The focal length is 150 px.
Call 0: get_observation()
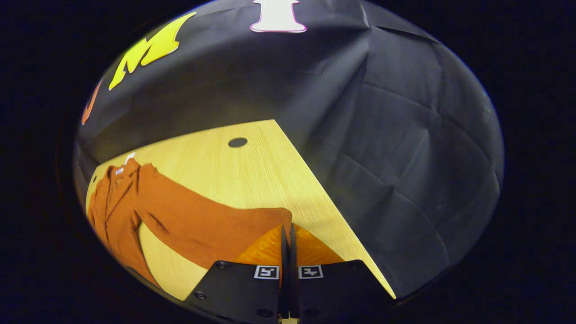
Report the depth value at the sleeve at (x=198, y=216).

Approx. 19.4 cm

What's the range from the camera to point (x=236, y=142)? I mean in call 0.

Approx. 38.2 cm

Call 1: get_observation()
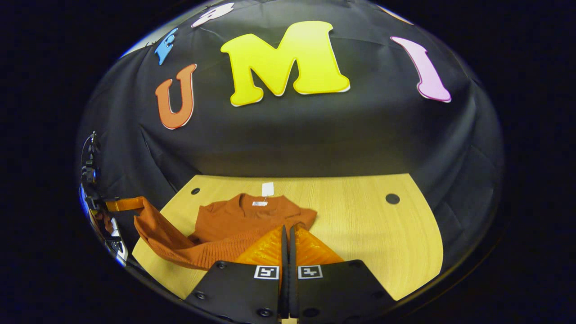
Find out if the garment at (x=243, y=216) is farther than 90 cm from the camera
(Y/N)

N

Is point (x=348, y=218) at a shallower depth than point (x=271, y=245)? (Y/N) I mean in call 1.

N

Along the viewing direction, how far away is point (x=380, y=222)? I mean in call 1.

Approx. 31.7 cm

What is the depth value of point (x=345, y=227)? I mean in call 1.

Approx. 33.4 cm

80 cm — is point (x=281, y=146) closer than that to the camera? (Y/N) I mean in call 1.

Y

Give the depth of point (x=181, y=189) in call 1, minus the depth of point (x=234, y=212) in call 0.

43.5 cm

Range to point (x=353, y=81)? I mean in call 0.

Approx. 44.4 cm

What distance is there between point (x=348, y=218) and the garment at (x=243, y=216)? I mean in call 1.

Approx. 33.7 cm

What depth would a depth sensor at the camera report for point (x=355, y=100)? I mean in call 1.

Approx. 32.4 cm

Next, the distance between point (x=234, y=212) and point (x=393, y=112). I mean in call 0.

Approx. 58.7 cm

